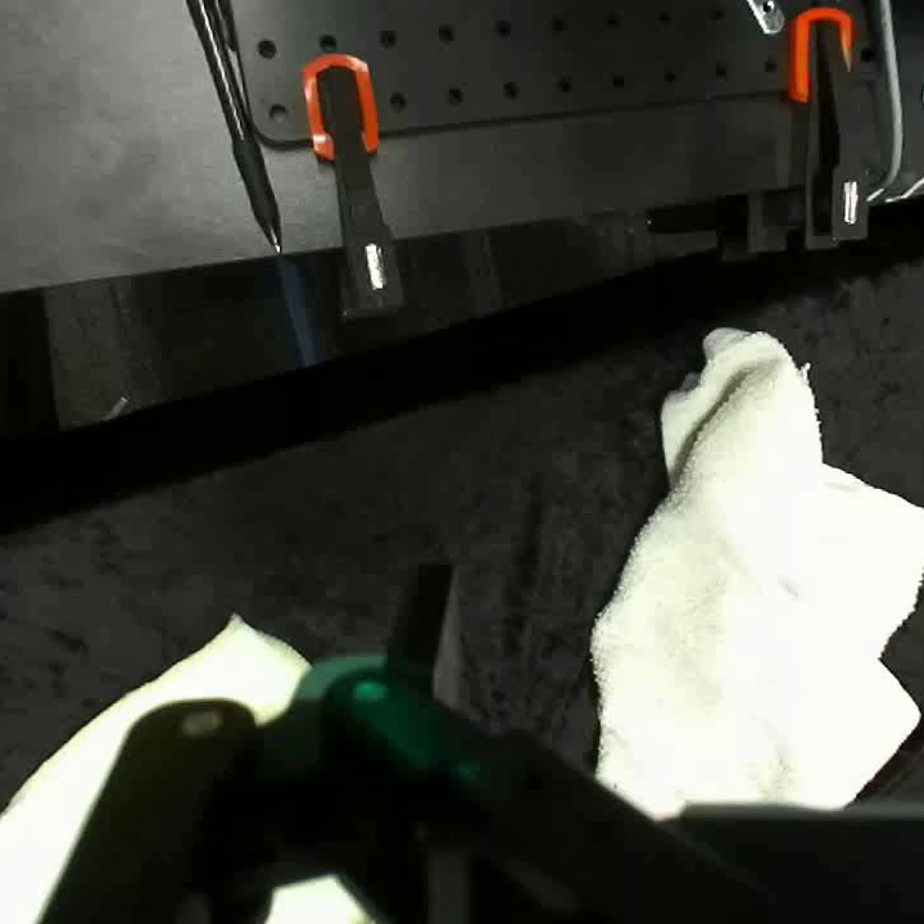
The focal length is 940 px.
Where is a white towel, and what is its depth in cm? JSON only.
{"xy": [761, 602], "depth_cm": 47.1}
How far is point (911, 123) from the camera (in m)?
0.478
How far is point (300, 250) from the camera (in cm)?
43.4
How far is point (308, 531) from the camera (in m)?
0.454
